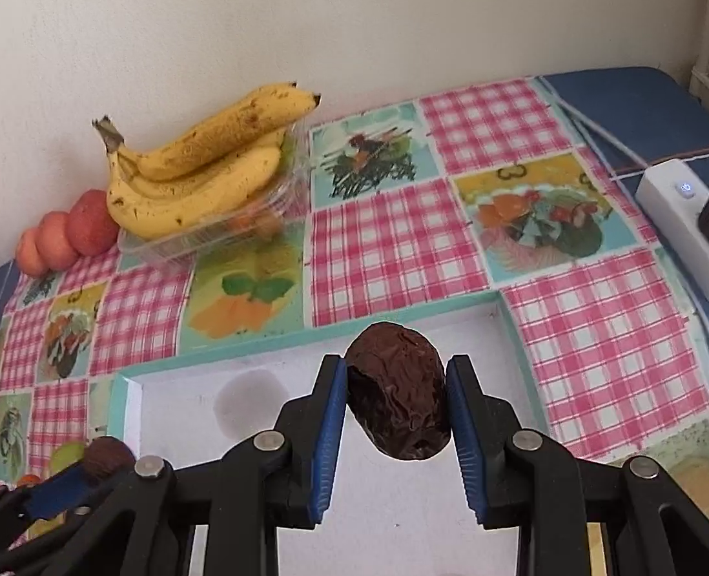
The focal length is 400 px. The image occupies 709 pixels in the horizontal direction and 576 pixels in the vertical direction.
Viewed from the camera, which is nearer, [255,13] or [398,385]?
[398,385]

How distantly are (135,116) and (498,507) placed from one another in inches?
18.96

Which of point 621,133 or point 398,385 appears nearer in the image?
point 398,385

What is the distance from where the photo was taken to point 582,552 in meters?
0.044

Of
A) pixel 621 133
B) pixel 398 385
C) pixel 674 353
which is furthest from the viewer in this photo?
pixel 621 133

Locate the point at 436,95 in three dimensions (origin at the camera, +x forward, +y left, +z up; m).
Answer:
(0.379, -0.085, 0.205)

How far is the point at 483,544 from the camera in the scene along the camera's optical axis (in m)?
0.176

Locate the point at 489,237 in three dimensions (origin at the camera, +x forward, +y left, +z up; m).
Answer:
(0.268, -0.095, 0.036)

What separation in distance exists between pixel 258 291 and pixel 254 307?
0.58 inches

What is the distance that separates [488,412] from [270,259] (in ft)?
0.862

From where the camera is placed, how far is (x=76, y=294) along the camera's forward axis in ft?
1.287

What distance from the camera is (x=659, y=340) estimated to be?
0.195m

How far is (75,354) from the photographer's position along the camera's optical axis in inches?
13.42

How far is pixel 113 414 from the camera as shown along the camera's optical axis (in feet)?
0.836

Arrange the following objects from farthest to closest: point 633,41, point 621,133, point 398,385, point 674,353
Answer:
point 633,41, point 621,133, point 674,353, point 398,385

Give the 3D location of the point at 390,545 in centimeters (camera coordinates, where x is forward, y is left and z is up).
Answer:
(19.0, -1.7, -14.6)

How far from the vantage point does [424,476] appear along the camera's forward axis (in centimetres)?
20.5

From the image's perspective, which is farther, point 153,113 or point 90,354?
point 153,113

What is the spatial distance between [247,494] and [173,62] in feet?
1.364

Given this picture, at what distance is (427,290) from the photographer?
261 millimetres

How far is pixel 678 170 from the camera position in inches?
8.78

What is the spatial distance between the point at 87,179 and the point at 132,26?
0.226m

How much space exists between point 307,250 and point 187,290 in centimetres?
11.8
